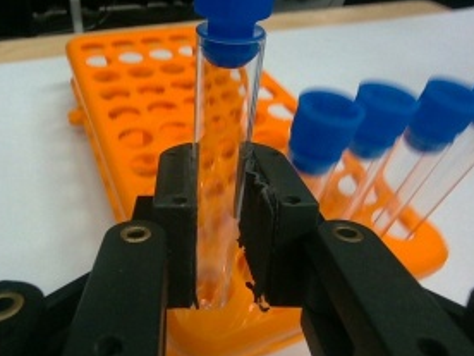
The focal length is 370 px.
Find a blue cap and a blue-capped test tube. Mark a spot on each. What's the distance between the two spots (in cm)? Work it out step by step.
Blue cap: at (328, 116), depth ≈ 9.6 cm
Blue-capped test tube: at (450, 104), depth ≈ 10.4 cm
Difference across the image ≈ 3.8 cm
Depth difference = 10.4 - 9.6 = 0.8 cm
Straight-line distance = √(difference across the image² + depth difference²) = √(3.8² + 0.8²) = 3.9 cm
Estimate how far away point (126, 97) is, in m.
0.23
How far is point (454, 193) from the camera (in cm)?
25.0
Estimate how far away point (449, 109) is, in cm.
10.4
